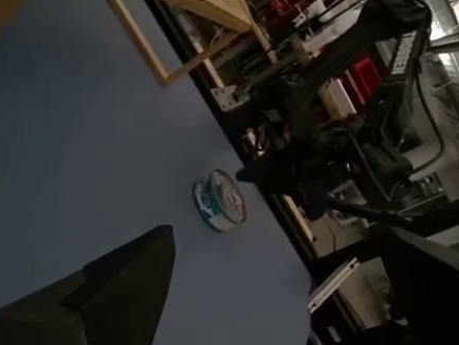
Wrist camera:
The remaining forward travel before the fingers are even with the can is 34 cm.
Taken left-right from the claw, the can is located 5 cm left.
